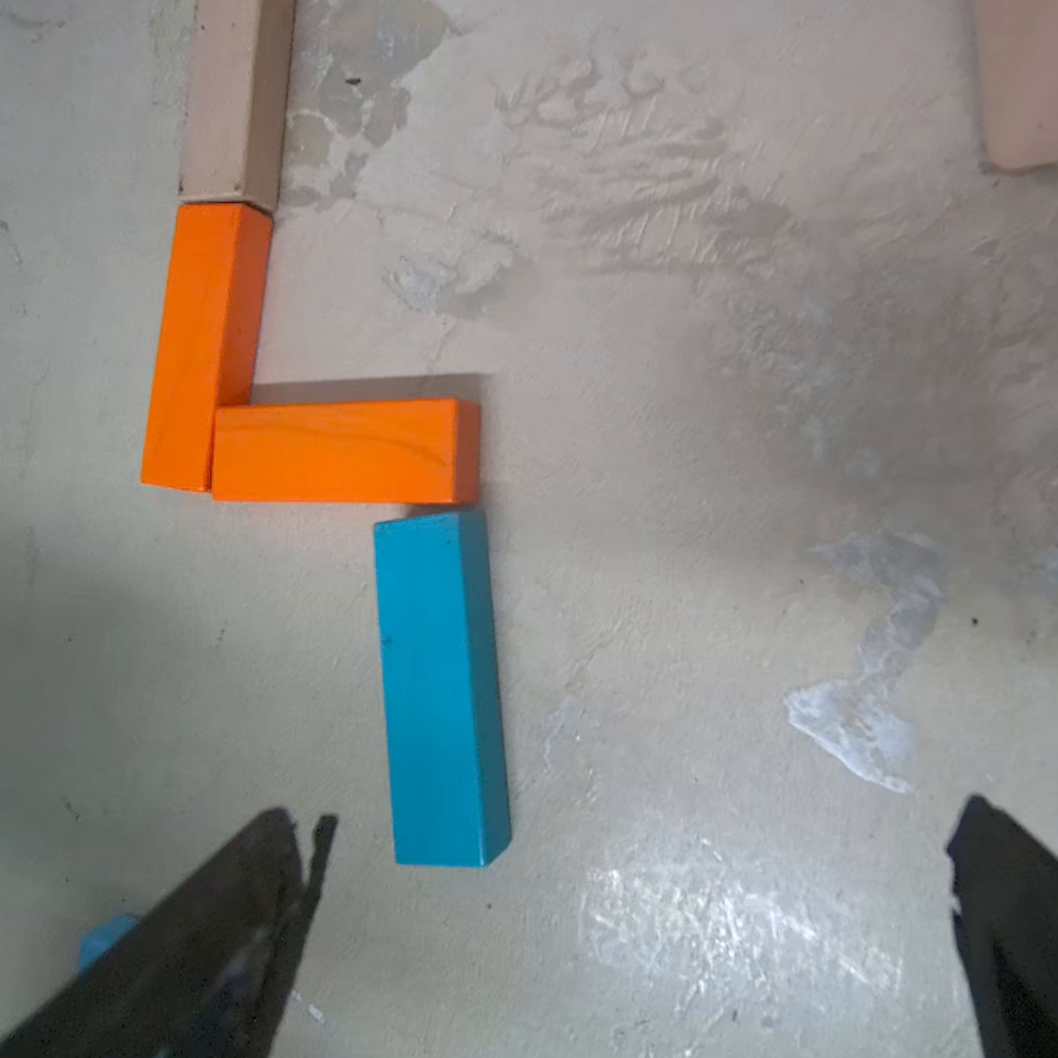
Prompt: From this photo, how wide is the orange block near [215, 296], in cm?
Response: 3.2

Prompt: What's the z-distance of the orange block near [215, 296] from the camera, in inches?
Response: 9.1

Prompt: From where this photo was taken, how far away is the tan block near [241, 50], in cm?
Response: 23.5

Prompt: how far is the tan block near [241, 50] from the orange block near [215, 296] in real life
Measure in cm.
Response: 7.9

